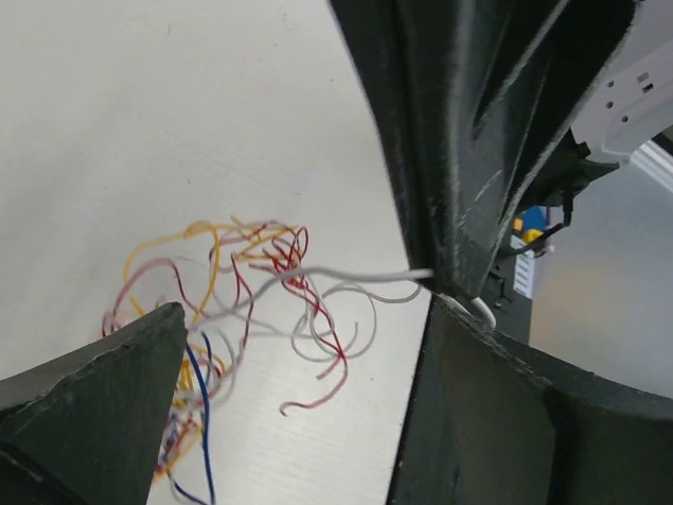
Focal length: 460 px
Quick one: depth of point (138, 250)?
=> Depth: 34.8 centimeters.
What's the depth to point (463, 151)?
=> 9.6 centimeters.
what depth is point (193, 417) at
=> I'd say 33.0 centimeters.
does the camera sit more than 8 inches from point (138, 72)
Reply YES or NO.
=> YES
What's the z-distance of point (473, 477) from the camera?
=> 11.3 centimeters.
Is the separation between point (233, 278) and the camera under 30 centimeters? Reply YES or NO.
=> NO
